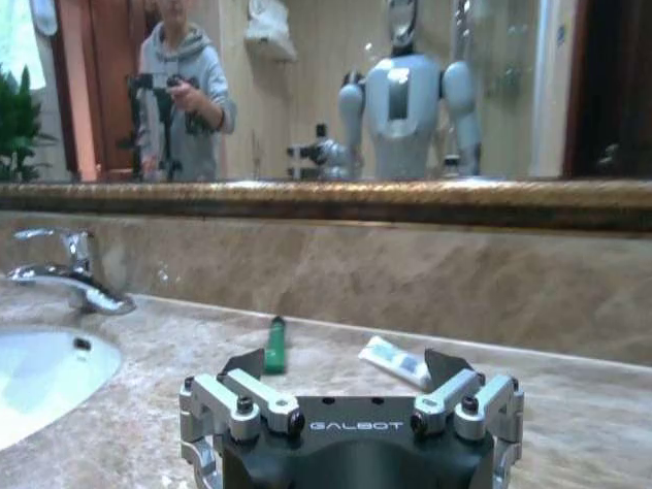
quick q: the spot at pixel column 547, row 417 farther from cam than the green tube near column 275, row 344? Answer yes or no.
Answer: no
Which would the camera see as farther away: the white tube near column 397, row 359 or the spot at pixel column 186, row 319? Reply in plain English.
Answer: The spot at pixel column 186, row 319 is deeper.
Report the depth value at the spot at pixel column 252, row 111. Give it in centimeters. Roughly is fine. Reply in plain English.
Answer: I'd say 248 cm.
